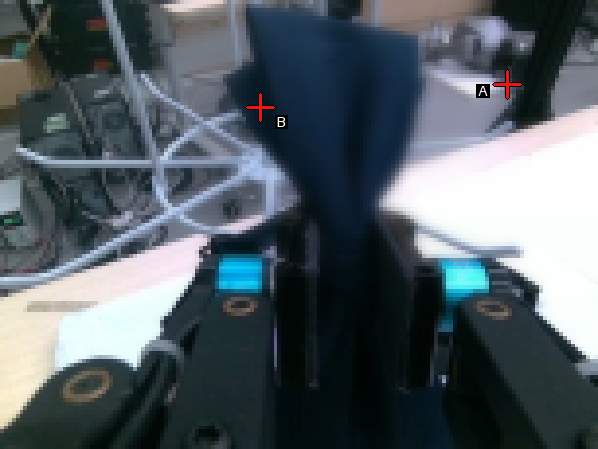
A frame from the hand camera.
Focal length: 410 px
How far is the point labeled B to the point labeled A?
Approximately 248.6 cm.

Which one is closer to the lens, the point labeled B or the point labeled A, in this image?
The closer one is the point labeled B.

